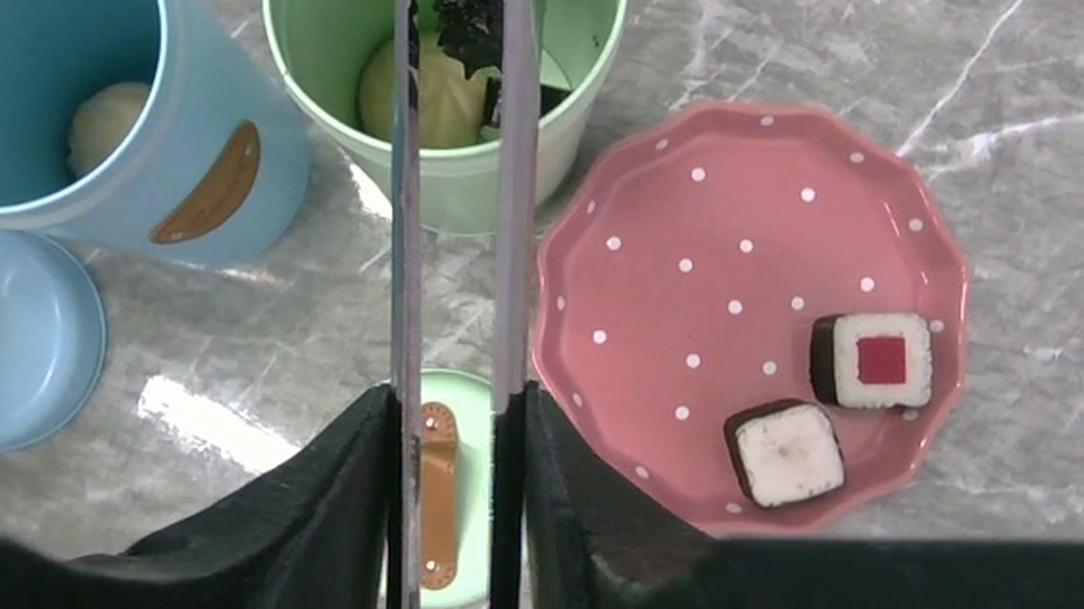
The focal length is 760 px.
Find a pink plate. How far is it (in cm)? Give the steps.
Pixel: (735, 223)
Opposite edges: (573, 201), (936, 429)
Size in pixels = √((936 − 573)² + (429 − 201)²) = 429 px
Real size ≈ 19.0 cm
Depth = focal length × real size / size in pixels = 760 × 19.0 / 429 = 33.7 cm
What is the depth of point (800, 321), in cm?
35.0
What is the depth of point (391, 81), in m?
0.333
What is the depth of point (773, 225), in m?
0.353
